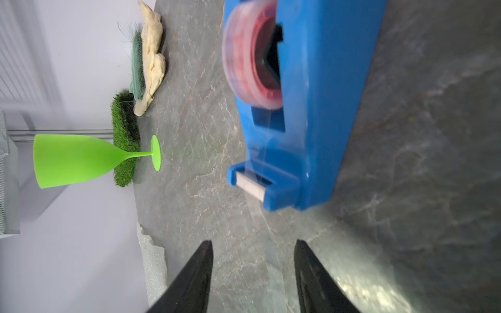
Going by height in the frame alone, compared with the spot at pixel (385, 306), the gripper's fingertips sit higher.
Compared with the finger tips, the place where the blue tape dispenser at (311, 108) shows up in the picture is higher.
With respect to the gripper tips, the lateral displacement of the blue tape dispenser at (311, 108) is 0.023 m right.
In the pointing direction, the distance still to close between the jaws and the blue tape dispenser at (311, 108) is 0.007 m.
